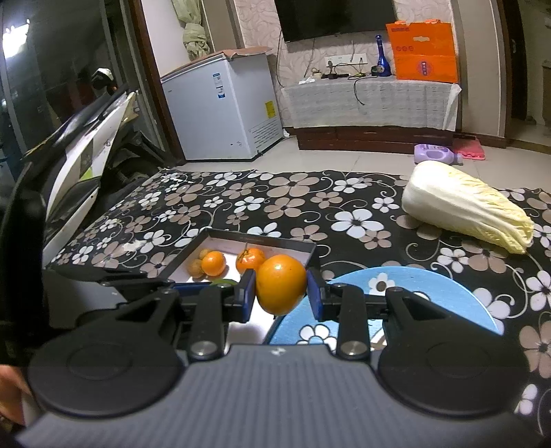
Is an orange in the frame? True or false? True.
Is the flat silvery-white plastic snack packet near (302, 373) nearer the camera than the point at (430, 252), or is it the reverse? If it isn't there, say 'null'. null
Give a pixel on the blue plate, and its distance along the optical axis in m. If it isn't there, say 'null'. (444, 286), 0.2 meters
